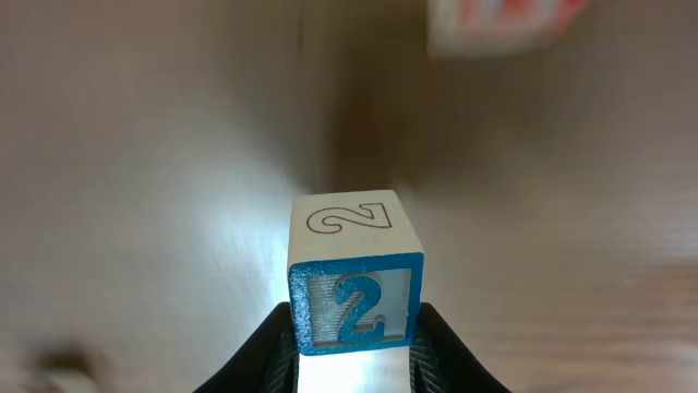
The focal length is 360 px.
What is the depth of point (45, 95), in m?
0.120
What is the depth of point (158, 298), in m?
0.142
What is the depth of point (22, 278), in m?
0.139
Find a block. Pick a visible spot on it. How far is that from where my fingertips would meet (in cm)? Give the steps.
Where the fingertips would meet: at (348, 322), depth: about 9.5 cm
Block: at (354, 247), depth: about 7.8 cm
Ahead = object depth - fingertip depth = 7.8 - 9.5 = -1.7 cm
Right of the fingertips: about 0.2 cm
Down from the fingertips: about -2.3 cm
Straight-line distance = sqrt(ahead^2 + right^2 + down^2) = sqrt((-1.7)^2 + 0.2^2 + (-2.3)^2) = 2.9 cm
